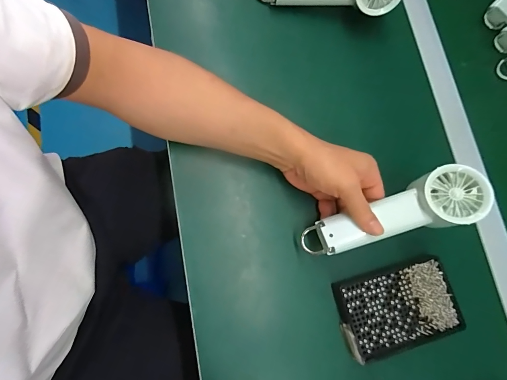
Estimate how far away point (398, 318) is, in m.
0.359
